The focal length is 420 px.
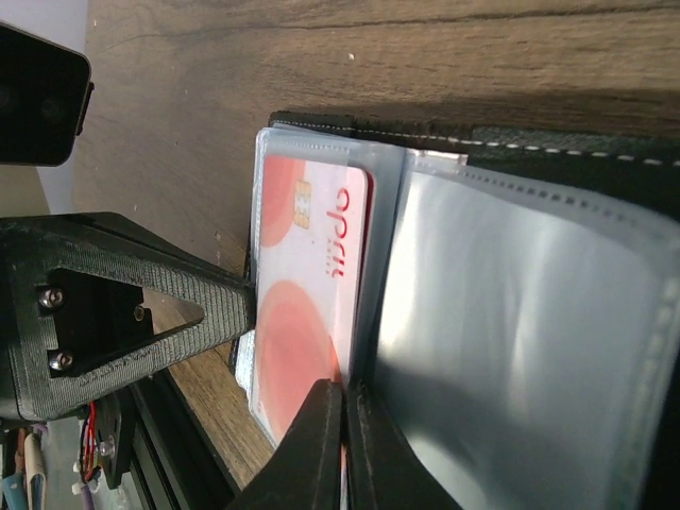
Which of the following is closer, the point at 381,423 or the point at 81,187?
the point at 381,423

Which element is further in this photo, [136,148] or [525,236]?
[136,148]

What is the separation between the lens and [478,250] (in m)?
0.08

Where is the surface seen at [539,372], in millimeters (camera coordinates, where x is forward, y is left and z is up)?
(72, -35, -21)

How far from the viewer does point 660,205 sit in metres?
0.06

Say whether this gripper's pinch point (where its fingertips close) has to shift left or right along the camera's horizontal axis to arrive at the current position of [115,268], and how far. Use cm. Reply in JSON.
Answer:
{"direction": "left", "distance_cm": 7.2}

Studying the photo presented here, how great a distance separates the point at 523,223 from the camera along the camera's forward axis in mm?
74

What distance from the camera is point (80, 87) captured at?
0.506 feet

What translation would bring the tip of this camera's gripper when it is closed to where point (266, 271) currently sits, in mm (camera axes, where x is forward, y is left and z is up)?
(33, 24, 29)

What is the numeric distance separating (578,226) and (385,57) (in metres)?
0.07

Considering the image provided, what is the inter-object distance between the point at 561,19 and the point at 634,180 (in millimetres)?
37

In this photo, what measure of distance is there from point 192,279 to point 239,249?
0.141 ft

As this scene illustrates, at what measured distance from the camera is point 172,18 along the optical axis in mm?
246

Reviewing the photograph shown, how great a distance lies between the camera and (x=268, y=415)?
0.13 m

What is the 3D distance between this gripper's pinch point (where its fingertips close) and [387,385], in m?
0.01

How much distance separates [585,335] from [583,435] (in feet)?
0.05

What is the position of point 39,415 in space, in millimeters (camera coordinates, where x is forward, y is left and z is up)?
(133, 97, -52)

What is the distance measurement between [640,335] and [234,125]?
16.6 centimetres

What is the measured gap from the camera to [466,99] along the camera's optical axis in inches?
3.71

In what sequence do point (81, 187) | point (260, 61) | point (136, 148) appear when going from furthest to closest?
1. point (81, 187)
2. point (136, 148)
3. point (260, 61)

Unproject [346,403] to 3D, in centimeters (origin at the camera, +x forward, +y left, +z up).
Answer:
(8.5, -0.2, -3.0)

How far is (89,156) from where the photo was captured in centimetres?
42.5

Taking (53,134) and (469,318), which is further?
(53,134)

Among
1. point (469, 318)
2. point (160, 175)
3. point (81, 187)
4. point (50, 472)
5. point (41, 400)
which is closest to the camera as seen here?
point (469, 318)

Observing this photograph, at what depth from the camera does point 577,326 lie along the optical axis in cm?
6.7

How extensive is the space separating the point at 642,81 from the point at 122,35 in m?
0.38

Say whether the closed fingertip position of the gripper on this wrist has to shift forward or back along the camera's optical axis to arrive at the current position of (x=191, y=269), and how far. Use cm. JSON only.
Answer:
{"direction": "forward", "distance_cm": 4.2}
